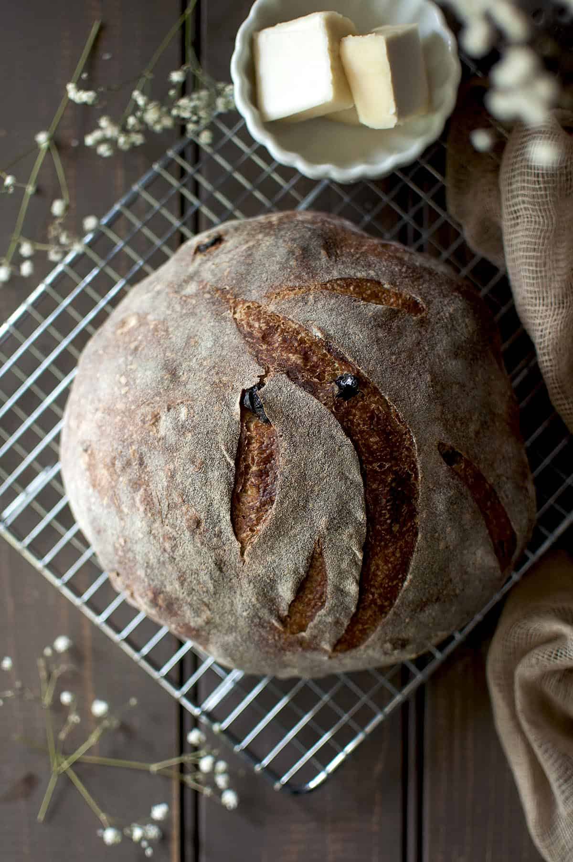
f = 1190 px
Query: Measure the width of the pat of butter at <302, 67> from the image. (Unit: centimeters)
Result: It measures about 5 centimeters.
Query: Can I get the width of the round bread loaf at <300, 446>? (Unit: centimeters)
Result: It's about 20 centimeters across.
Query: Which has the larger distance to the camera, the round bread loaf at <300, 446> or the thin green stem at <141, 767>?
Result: Probably the thin green stem.
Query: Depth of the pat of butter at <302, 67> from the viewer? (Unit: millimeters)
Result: Approximately 543 millimeters.
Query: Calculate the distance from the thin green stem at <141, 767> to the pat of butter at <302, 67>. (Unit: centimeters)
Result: Roughly 37 centimeters in a straight line.
